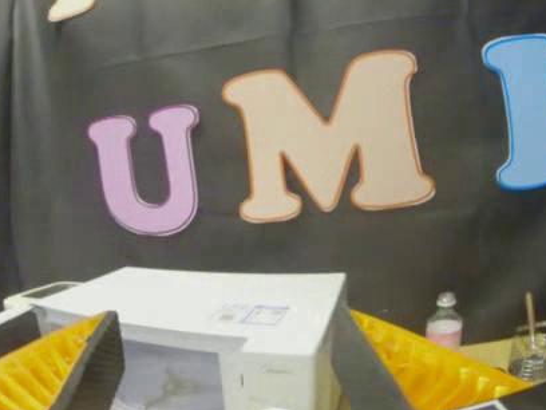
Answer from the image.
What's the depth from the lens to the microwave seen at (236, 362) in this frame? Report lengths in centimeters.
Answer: 44.0cm
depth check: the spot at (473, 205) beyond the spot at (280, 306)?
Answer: Yes
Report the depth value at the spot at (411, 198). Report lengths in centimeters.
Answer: 74.0cm
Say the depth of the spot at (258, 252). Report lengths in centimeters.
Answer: 84.2cm
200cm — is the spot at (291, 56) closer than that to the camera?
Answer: Yes
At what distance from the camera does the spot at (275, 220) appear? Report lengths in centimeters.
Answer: 82.1cm
